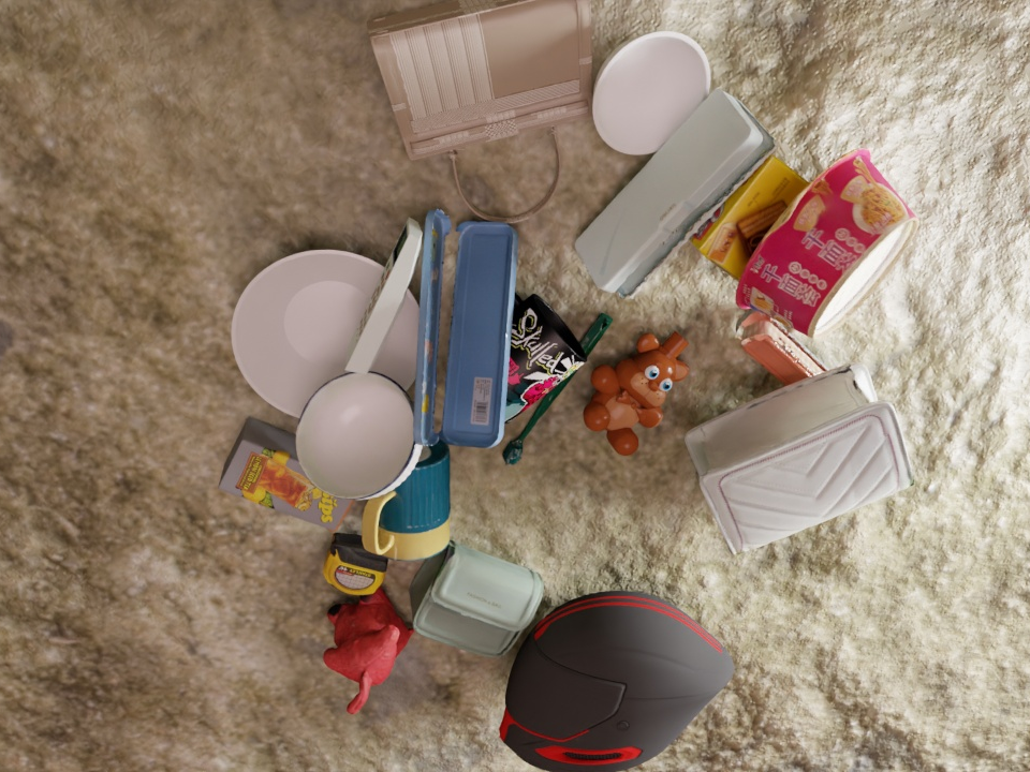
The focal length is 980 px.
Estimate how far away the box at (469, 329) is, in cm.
87.3
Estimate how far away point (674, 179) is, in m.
0.844
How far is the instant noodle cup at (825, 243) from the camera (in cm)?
88.2
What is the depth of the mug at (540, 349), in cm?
93.4
